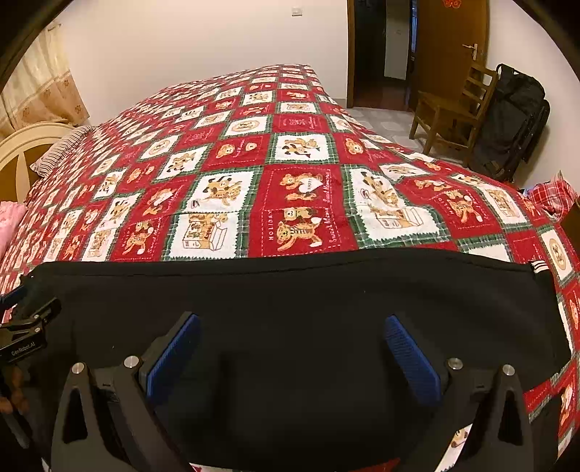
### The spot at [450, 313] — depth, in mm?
134mm or so.

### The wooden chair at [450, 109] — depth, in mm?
970mm or so.

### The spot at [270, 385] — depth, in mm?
125mm or so.

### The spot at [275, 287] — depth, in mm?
170mm or so.

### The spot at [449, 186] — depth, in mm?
228mm or so.

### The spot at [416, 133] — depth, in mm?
1554mm or so.

